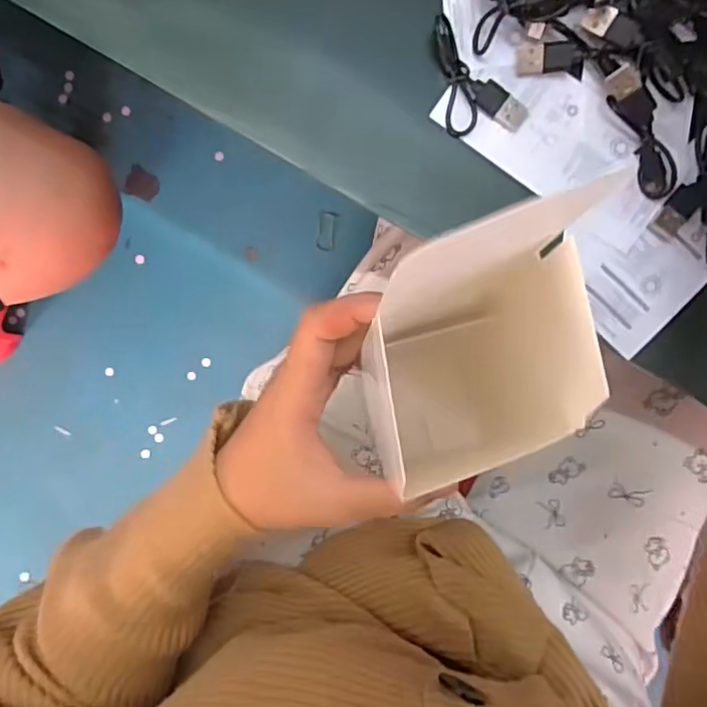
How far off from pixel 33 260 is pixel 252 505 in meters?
0.370

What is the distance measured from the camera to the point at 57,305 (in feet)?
3.386

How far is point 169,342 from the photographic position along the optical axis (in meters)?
1.105

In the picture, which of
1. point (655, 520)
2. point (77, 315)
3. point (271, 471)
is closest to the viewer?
point (271, 471)

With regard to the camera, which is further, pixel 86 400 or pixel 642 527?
pixel 86 400

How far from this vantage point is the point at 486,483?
0.543 m

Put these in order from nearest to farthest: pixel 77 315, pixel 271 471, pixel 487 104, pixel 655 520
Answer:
pixel 271 471
pixel 487 104
pixel 655 520
pixel 77 315

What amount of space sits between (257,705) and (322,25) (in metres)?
0.315

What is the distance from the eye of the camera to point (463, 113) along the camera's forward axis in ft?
1.000

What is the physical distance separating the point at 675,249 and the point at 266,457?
0.738 feet

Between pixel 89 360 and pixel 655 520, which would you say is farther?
pixel 89 360

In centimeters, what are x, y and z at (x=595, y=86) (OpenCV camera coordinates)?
(11.8, -13.1, 30.5)

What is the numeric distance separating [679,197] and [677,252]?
27 millimetres

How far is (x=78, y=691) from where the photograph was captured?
12.05 inches

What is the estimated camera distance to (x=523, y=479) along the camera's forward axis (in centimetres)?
50.6

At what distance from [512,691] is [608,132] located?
0.878ft

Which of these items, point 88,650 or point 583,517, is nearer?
point 88,650

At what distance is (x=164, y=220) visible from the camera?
102.8cm

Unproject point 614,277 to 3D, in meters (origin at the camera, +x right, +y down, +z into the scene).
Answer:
(0.130, -0.038, 0.314)

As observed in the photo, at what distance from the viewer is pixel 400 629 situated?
1.267ft

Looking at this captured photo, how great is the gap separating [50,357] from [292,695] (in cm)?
98.5

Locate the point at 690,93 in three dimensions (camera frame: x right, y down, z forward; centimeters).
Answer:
(16.3, -12.6, 30.4)

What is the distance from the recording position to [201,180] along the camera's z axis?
3.335 ft
